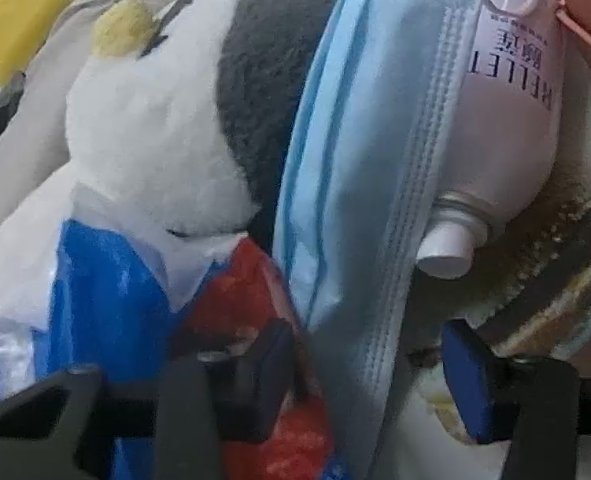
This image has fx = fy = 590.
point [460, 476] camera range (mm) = 160
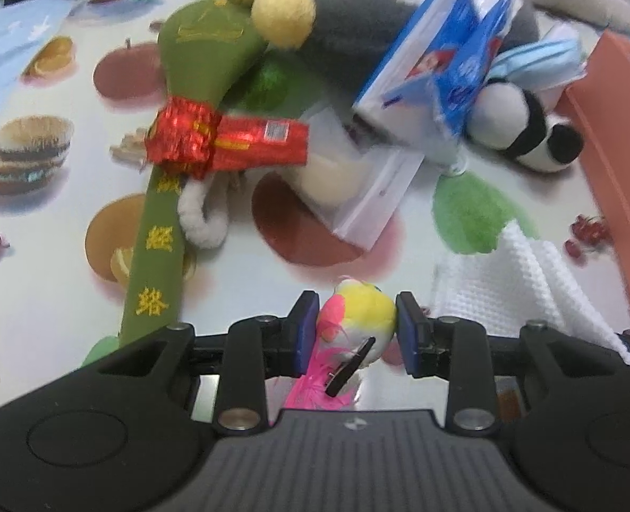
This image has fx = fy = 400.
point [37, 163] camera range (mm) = 253
